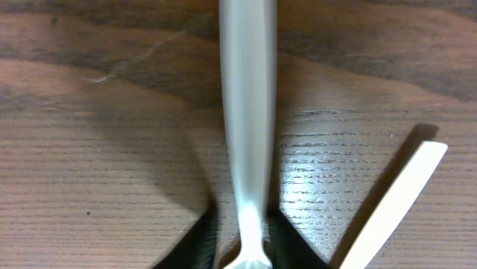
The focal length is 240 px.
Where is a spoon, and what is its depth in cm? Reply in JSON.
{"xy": [247, 15], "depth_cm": 5.6}
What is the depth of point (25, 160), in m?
0.08
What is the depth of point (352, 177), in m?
0.09
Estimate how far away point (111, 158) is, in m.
0.08
